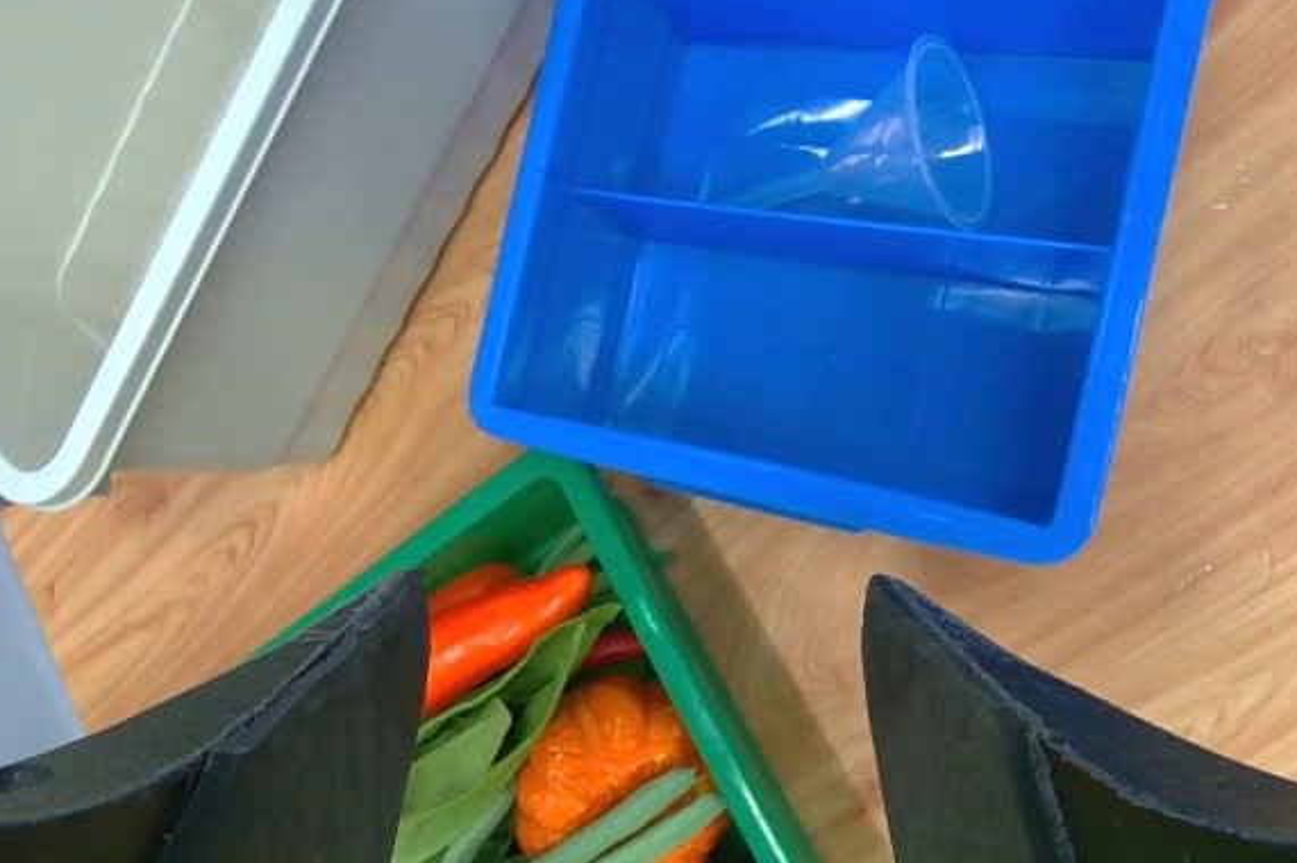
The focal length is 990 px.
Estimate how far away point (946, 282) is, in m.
0.350
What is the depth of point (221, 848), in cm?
7.5
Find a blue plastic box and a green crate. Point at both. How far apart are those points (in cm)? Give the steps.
Blue plastic box: pixel (846, 366), depth ~ 36.3 cm
Green crate: pixel (546, 498), depth ~ 36.3 cm
Offset in the image plane ~ 12.1 cm
Depth offset = 36.3 - 36.3 = 0.0 cm
Total distance = sqrt(offset in the image plane**2 + depth offset**2) = sqrt(12.1**2 + 0.0**2) = 12.1 cm
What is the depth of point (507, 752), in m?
0.327
